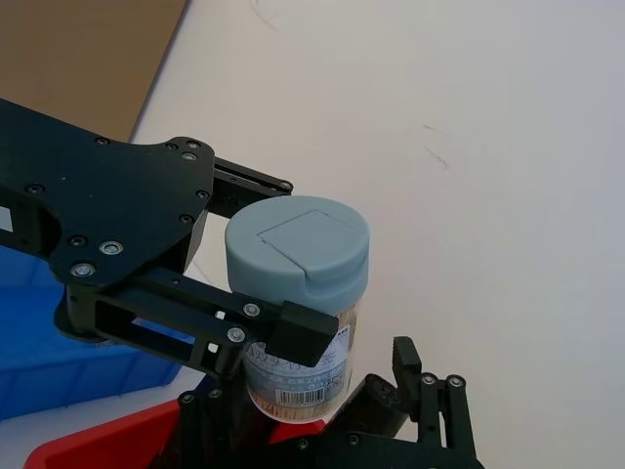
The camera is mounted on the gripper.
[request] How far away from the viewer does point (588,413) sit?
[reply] approx. 33.2 centimetres
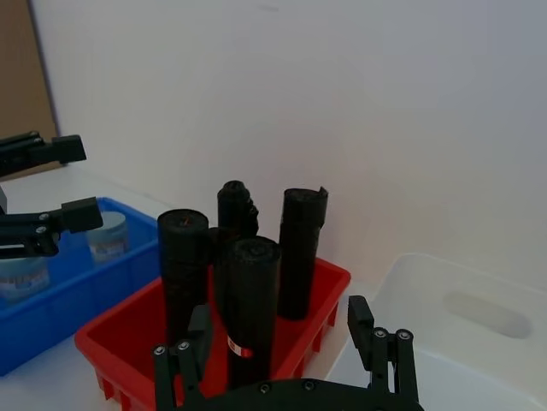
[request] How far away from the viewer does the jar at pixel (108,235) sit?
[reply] approx. 43.0 centimetres
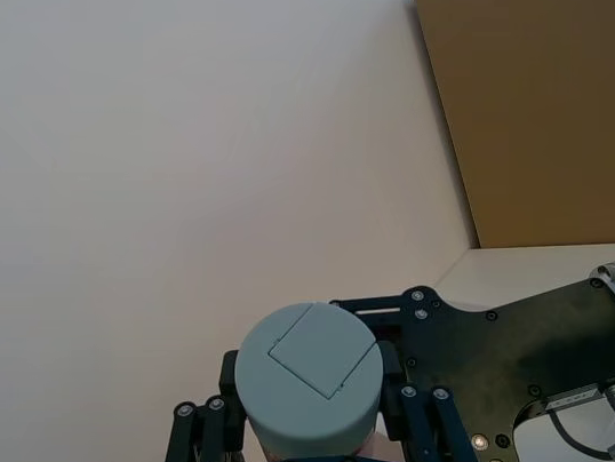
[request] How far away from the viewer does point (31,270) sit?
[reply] approx. 37.3 centimetres
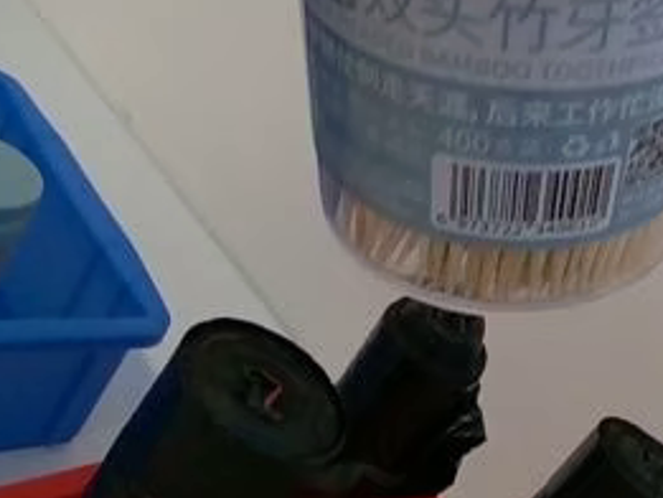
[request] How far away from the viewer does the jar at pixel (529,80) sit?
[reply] approx. 10.3 centimetres
